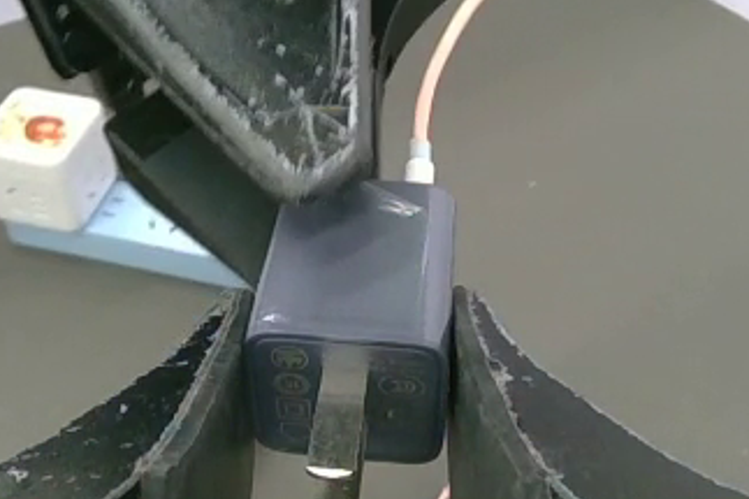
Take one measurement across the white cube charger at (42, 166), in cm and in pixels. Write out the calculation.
Actual size ≈ 7.4 cm
Opposite edges: (34, 223), (54, 92)
Size in the image = √((54 − 34)² + (223 − 92)²) = 133 px
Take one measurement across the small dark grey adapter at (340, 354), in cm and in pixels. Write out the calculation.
Actual size ≈ 2.6 cm
Opposite edges: (244, 351), (448, 359)
Size in the image = √((448 − 244)² + (359 − 351)²) = 204 px
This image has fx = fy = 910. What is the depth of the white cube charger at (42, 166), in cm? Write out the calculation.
Distance = focal length × actual size ÷ size in the image = 910 × 7.4 ÷ 133 = 50.6 cm
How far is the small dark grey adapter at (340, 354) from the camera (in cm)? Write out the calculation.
Distance = focal length × actual size ÷ size in the image = 910 × 2.6 ÷ 204 = 11.6 cm
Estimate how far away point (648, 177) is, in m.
0.61
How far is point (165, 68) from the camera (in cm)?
13.3
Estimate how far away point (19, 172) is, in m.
0.48
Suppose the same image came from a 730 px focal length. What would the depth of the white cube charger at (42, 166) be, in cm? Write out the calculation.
Distance = focal length × actual size ÷ size in the image = 730 × 7.4 ÷ 133 = 40.6 cm
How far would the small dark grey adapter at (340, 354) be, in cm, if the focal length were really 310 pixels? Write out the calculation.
Distance = focal length × actual size ÷ size in the image = 310 × 2.6 ÷ 204 = 4.0 cm
